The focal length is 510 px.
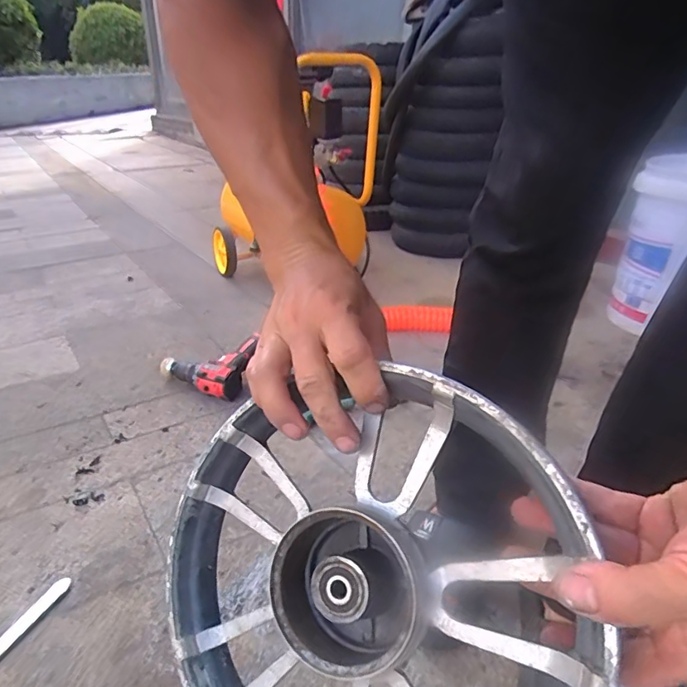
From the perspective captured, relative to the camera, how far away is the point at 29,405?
871mm

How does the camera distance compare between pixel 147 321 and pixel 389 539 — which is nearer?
pixel 389 539

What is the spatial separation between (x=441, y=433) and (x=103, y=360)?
3.006ft

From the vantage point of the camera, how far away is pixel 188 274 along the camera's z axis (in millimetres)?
1467

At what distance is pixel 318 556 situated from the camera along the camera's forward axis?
32.5 cm

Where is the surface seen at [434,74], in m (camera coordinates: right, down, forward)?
(0.215, -0.660, 1.410)

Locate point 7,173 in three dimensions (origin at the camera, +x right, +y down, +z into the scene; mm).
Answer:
(-1580, -790, 2334)

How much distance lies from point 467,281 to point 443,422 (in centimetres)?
26.7

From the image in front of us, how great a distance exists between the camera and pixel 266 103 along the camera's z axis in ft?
1.174

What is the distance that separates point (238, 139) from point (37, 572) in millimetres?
558

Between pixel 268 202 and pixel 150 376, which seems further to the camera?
pixel 150 376

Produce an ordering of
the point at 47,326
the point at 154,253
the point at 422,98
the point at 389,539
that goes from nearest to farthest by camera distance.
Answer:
the point at 389,539
the point at 47,326
the point at 422,98
the point at 154,253

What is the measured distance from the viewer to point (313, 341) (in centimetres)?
30.8

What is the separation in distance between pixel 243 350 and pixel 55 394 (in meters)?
0.369

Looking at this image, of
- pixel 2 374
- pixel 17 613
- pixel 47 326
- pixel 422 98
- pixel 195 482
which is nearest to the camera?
pixel 195 482

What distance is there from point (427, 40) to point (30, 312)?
1.212 meters

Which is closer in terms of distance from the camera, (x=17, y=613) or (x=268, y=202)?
(x=268, y=202)

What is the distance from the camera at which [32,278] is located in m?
1.420

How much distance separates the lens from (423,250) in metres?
1.764

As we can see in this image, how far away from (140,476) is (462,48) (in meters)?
1.272

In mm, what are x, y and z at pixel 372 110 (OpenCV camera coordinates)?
(51, -474, 1146)

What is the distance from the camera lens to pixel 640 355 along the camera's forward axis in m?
0.490

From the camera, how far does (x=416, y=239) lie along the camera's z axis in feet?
5.765
